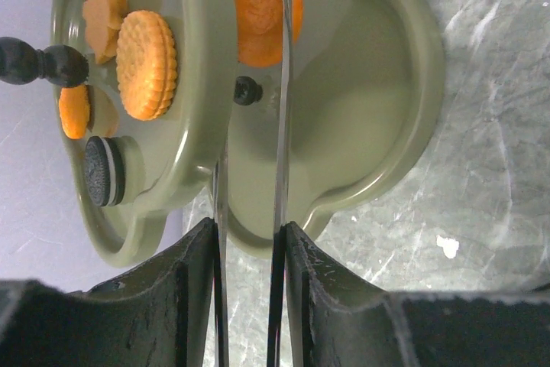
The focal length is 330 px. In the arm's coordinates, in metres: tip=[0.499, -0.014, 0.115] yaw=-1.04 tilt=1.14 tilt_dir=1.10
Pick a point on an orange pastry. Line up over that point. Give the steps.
Orange pastry: pixel (146, 57)
Where the gripper would land: (377, 212)
Offset right in the picture ≈ -0.025 m
Offset up in the picture ≈ 0.072 m
Picture right, in the arm's axes = (cos(yaw), sin(yaw)) = (cos(-1.04), sin(-1.04)) = (0.506, -0.862)
Picture up, in the arm's axes = (-sin(yaw), cos(yaw)) = (0.862, 0.506)
Move = offset right × picture right + offset up × picture up = -0.025 × (0.506, -0.862) + 0.072 × (0.862, 0.506) = (0.049, 0.058) m
Target = tip + move = (0.499, -0.014) + (0.049, 0.058) = (0.548, 0.044) m
Distance to move = √(0.049² + 0.058²) = 0.076 m
Lined up to begin with (within 0.02 m)? 0.076 ≥ 0.02, so no
